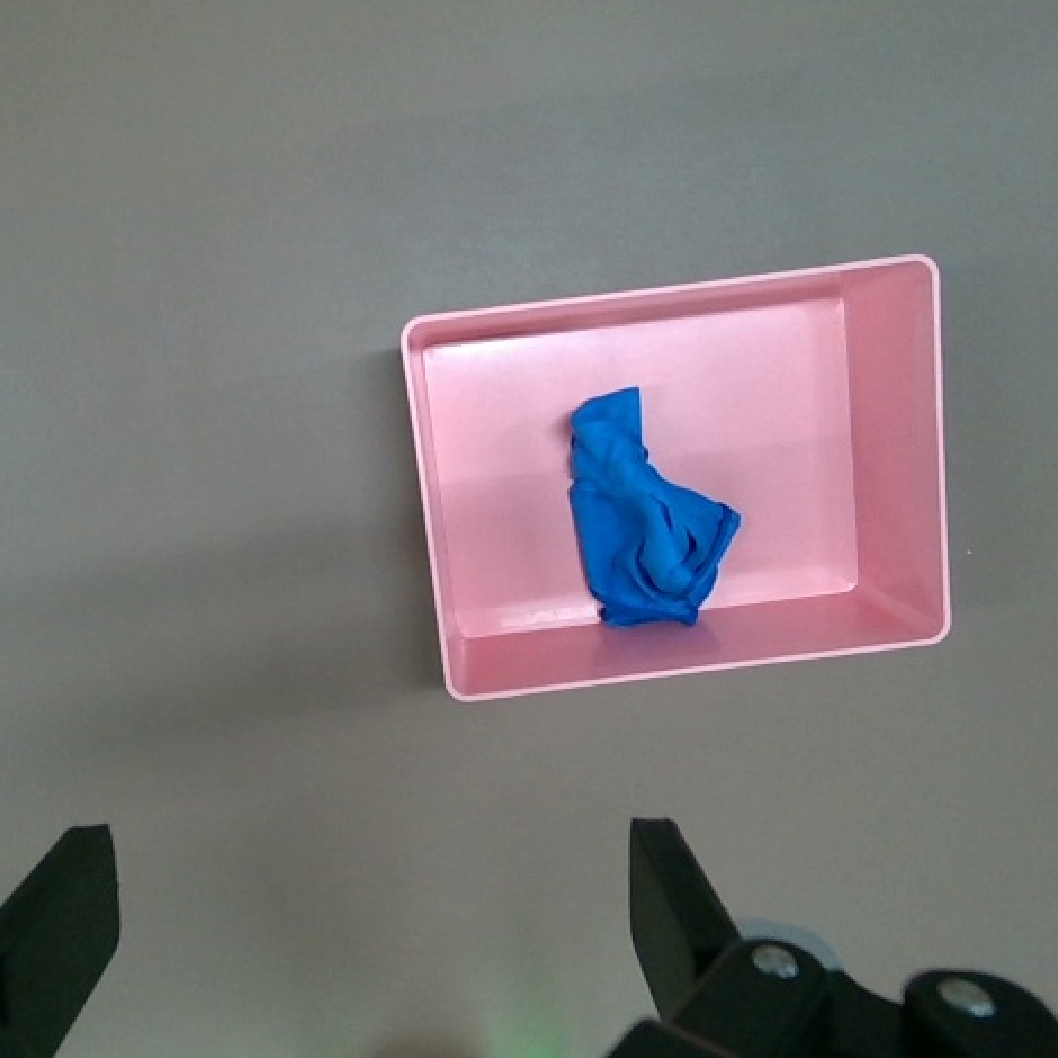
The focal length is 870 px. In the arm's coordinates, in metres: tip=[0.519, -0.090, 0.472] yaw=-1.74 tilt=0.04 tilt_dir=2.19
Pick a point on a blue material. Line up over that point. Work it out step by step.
Blue material: pixel (653, 539)
Spot straight below the gripper: (422, 532)
Offset right in the picture ≈ 0.148 m
Offset up in the picture ≈ -0.010 m
Picture right, in the arm's axes = (cos(yaw), sin(yaw)) = (cos(-1.74), sin(-1.74)) = (-0.168, -0.986)
Picture up, in the arm's axes = (-sin(yaw), cos(yaw)) = (0.986, -0.168)
Move = offset right × picture right + offset up × picture up = 0.148 × (-0.168, -0.986) + (-0.010) × (0.986, -0.168) = (-0.035, -0.144) m
Target = tip + move = (0.519, -0.090) + (-0.035, -0.144) = (0.484, -0.234) m
Distance to move = √((-0.035)² + (-0.144)²) = 0.148 m
Lined up already (within 0.02 m)? 0.148 ≥ 0.02, so no
